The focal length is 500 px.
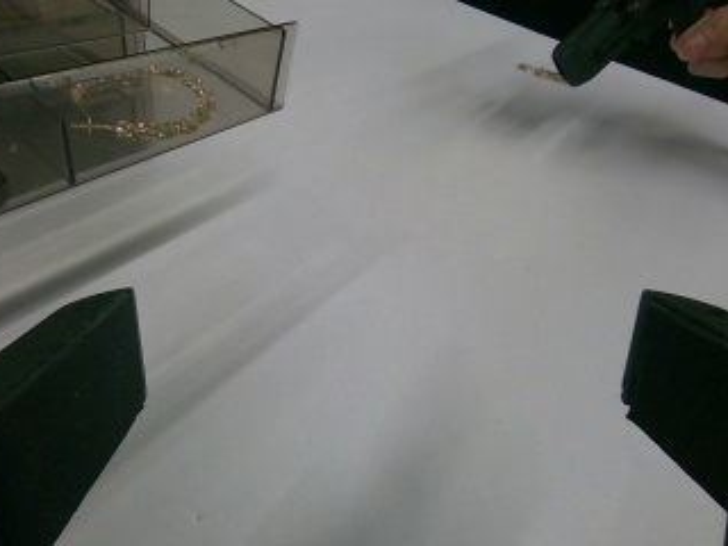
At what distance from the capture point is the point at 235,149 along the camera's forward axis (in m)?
0.268

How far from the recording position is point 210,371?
0.170m

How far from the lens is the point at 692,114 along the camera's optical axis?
1.518ft

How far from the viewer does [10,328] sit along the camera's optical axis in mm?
163

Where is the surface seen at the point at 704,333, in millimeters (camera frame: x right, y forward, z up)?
(44, 65, -8)

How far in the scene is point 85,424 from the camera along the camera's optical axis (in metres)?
0.071

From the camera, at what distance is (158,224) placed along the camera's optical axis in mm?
215

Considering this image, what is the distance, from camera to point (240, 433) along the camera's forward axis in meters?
0.157

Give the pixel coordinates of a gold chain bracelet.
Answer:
(144, 108)

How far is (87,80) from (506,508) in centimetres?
17.0

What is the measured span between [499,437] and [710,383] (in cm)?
12.1

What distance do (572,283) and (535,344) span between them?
0.053 m

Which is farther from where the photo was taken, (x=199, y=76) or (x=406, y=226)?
(x=406, y=226)

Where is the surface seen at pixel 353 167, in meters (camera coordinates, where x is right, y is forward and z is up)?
(-0.006, 0.282, 0.060)

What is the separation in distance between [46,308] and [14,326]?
0.012m

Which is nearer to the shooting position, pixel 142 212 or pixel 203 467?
pixel 203 467

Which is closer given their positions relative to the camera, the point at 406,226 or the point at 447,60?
the point at 406,226

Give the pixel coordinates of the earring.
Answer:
[542, 69]

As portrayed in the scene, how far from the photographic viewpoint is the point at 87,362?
0.070 m
